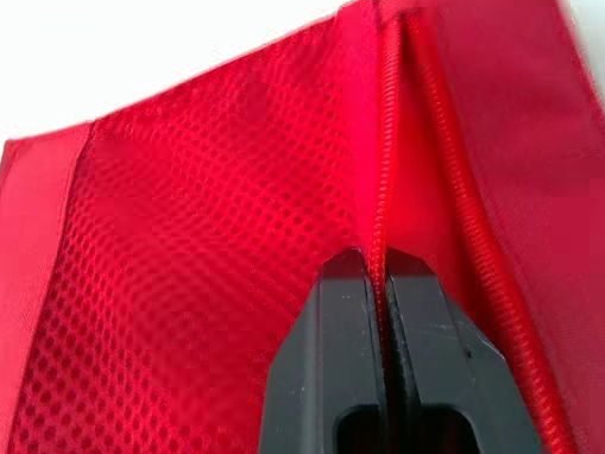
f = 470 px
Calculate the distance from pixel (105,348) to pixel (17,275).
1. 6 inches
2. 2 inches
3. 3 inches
2

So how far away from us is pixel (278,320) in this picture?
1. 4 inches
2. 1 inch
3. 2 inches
1

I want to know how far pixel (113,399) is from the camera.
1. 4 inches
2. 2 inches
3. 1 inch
1

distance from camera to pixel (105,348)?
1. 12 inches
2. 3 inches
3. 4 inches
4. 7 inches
3

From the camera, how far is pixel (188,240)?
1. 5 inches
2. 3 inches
1

